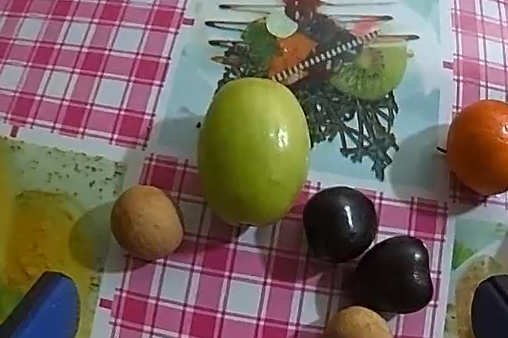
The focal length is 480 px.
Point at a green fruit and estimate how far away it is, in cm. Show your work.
Location: (252, 134)
Edge pixels: (254, 78), (254, 224)
Span in pixels = 224 − 78 = 146 px
True span ≈ 4.9 cm
Depth = focal length × true span ÷ span in pixels = 480 × 4.9 ÷ 146 = 16.1 cm
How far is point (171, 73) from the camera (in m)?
0.195
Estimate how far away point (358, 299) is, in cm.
16.7
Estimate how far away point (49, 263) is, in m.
0.166
